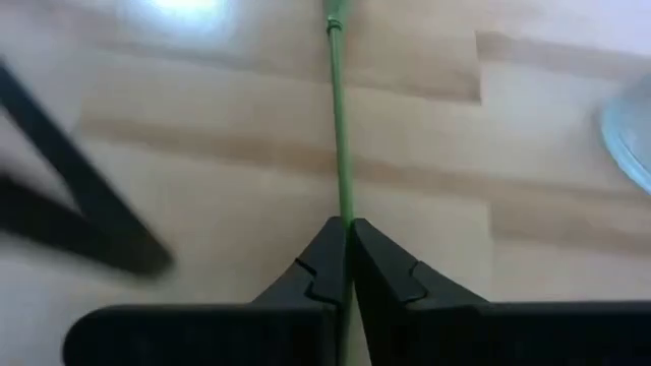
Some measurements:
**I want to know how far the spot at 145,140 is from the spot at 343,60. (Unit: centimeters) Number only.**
7.4

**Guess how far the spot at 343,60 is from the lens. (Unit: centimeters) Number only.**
12.4

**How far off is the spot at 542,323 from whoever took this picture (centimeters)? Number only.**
3.5

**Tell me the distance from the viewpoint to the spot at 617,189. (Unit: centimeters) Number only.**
11.4

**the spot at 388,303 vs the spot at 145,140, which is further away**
spot at 145,140

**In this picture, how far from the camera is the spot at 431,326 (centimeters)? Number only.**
4.6

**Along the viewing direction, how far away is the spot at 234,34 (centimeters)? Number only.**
12.3

